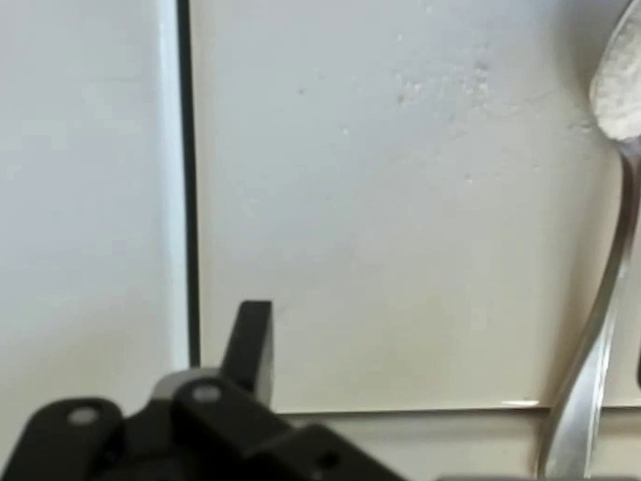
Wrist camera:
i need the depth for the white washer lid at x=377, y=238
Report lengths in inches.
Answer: Approximately 7.6 inches
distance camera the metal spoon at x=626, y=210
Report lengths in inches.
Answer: Approximately 7.7 inches
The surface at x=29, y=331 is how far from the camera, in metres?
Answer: Approximately 0.191 metres
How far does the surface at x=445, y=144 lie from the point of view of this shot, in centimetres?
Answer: Approximately 18.7 centimetres
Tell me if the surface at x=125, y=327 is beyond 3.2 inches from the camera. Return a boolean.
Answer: True
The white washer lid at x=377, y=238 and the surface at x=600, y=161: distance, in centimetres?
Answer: Approximately 6.6 centimetres
